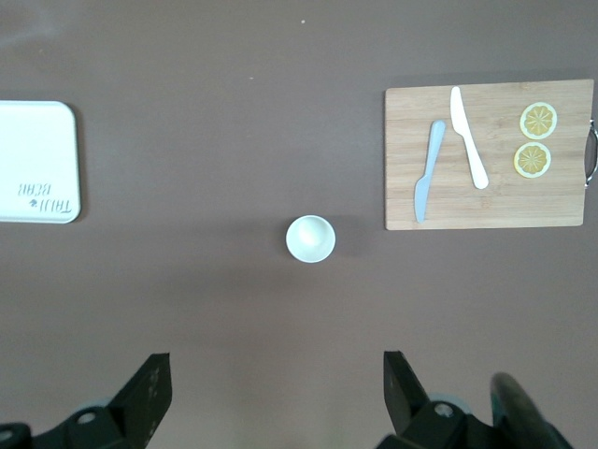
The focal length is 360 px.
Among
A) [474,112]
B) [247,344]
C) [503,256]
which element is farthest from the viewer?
[247,344]

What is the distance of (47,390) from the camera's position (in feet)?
2.408

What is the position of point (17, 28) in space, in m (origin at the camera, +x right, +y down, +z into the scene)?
(-0.505, -0.351, 0.640)

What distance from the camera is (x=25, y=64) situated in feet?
2.123

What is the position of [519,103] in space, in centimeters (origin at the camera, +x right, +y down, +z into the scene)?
(36.0, -20.2, 59.0)

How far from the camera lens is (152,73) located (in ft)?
2.081

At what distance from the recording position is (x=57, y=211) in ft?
2.219

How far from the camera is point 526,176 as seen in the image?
604mm

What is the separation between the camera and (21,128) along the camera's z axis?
660mm

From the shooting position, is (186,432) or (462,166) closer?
(462,166)

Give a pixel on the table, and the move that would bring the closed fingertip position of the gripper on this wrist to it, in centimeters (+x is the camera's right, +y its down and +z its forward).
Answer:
(276, 383), offset (-3.8, 24.6, 53.4)

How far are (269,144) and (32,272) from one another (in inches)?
20.87

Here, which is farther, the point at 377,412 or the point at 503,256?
the point at 377,412

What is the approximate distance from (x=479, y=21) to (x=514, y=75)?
10.4 centimetres

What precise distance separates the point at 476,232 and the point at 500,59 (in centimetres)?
29.1

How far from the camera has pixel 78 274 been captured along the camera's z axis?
695 mm

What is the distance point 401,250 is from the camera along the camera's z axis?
647mm

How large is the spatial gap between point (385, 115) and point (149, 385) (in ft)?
1.882
